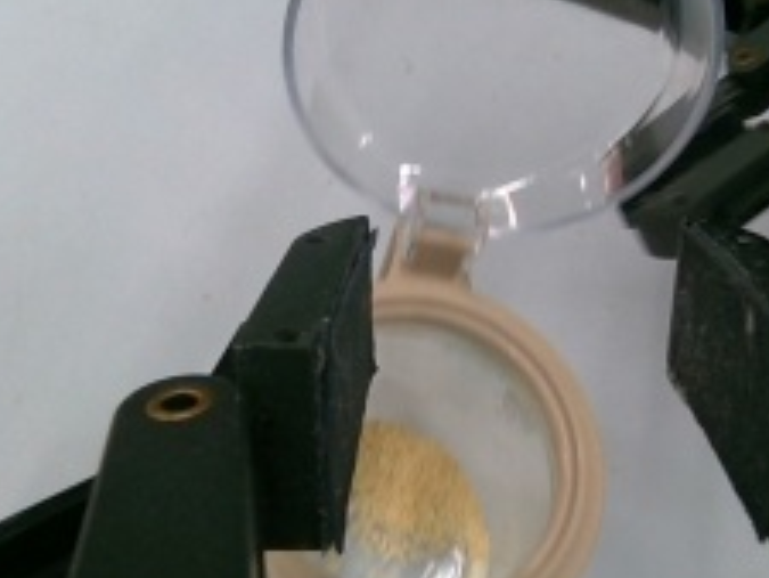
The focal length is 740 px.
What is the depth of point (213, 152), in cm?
29.2
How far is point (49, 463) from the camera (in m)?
0.219
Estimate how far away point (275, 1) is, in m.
0.344
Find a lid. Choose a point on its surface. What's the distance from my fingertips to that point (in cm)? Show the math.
Where the fingertips would meet: pixel (518, 309), depth: about 11.2 cm
Lid: pixel (504, 22), depth: about 13.9 cm
Forward = object depth - fingertip depth = 13.9 - 11.2 = 2.7 cm
Right of the fingertips: about 0.0 cm
Down from the fingertips: about -5.2 cm
Total distance = sqrt(forward^2 + right^2 + down^2) = sqrt(2.7^2 + 0.0^2 + (-5.2)^2) = 5.9 cm
